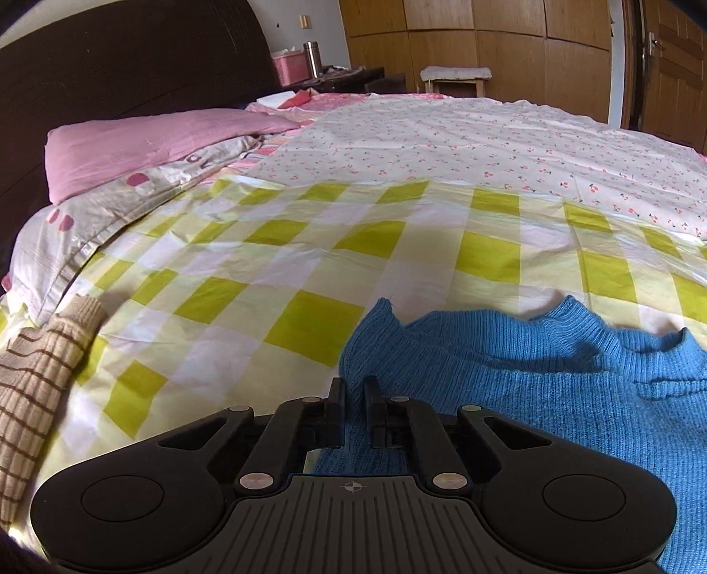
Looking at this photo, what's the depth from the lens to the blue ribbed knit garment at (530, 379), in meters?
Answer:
0.153 m
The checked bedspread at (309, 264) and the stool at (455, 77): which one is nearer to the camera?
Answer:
the checked bedspread
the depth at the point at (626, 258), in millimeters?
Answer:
238 mm
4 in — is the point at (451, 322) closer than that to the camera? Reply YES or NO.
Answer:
NO
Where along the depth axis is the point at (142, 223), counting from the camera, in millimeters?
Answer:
466 mm
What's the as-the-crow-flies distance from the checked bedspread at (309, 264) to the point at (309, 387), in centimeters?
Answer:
12.5 cm
